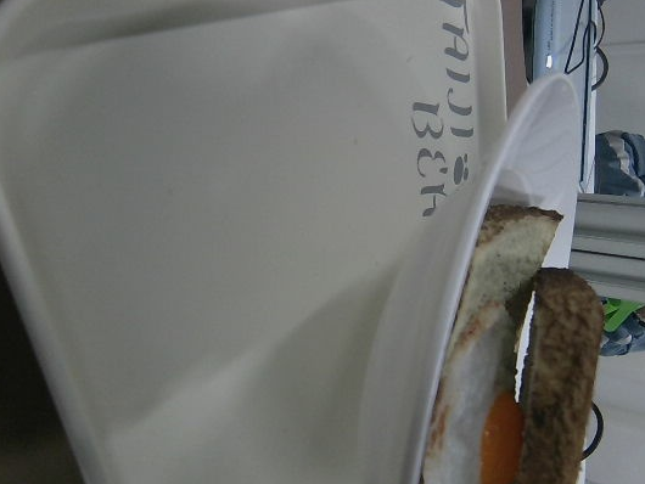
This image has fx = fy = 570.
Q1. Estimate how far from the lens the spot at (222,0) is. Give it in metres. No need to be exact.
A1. 0.16 metres

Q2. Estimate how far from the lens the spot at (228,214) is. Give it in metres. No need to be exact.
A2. 0.17 metres

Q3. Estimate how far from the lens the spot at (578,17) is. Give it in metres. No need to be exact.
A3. 0.71 metres

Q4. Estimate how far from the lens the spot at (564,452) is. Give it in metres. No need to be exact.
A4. 0.13 metres

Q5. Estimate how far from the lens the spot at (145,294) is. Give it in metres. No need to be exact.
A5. 0.15 metres

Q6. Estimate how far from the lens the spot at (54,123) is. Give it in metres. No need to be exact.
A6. 0.13 metres

